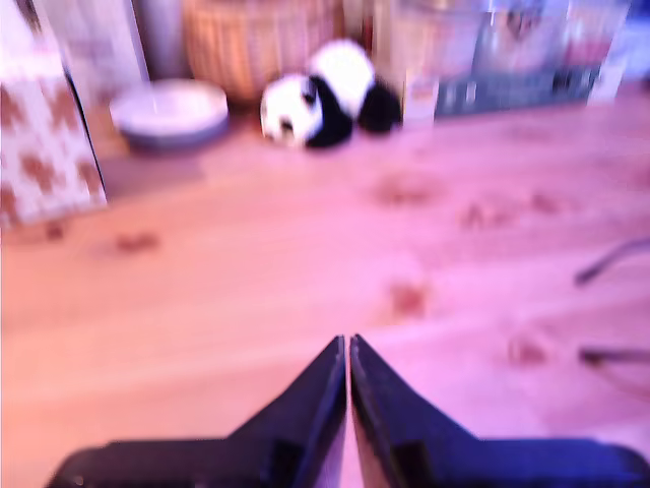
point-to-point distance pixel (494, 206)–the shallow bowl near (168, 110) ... 366mm
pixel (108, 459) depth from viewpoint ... 56mm
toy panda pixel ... (320, 96)
